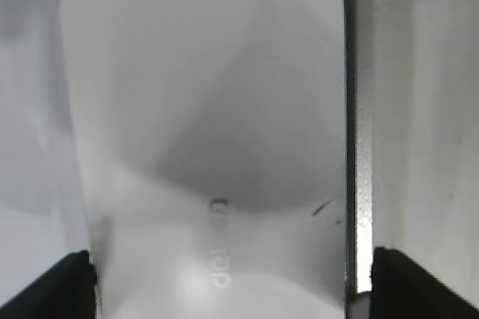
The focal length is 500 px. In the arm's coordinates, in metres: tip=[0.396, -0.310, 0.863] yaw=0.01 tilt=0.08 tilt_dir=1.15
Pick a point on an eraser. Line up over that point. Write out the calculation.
Eraser: pixel (208, 185)
Where the gripper would land: (230, 282)
Error right in the image ≈ -0.005 m
Error up in the image ≈ 0.025 m
Image right, in the arm's axes = (cos(yaw), sin(yaw)) = (cos(0.01), sin(0.01)) = (1.000, 0.010)
Image up, in the arm's axes = (-sin(yaw), cos(yaw)) = (-0.010, 1.000)
Move = error right · image right + error up · image up = -0.005 · (1.000, 0.010) + 0.025 · (-0.010, 1.000) = (-0.005, 0.025) m
Target = tip + move = (0.396, -0.310) + (-0.005, 0.025) = (0.391, -0.285) m
Length of the move = √((-0.005)² + 0.025²) = 0.025 m
Lined up to begin with (within 0.02 m)? 0.025 ≥ 0.02, so no
